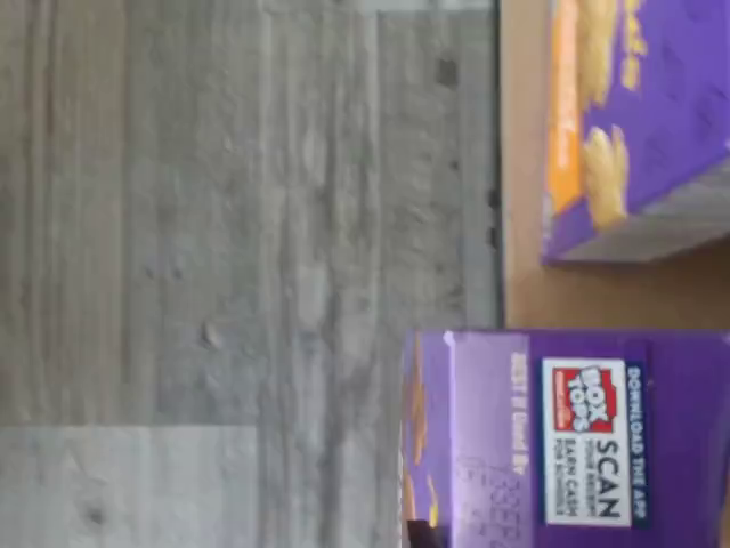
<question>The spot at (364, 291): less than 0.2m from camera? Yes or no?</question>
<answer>no</answer>
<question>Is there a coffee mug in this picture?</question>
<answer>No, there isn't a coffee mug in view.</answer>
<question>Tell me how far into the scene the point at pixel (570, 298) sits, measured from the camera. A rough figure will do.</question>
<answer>0.34m</answer>
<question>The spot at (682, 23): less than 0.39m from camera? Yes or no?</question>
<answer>yes</answer>
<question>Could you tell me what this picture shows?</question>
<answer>It shows two purple boxes, one with a Box Tops label, beside a grey wood-look floor with a tan brown surface beneath the boxes.</answer>
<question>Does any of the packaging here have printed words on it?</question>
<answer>Yes, there is printed text on the packaging, including the word SCAN.</answer>
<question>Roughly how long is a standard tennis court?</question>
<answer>A standard tennis court is about 24 metres long, or 78 feet.</answer>
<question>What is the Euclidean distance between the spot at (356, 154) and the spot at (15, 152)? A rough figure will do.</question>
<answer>0.21m</answer>
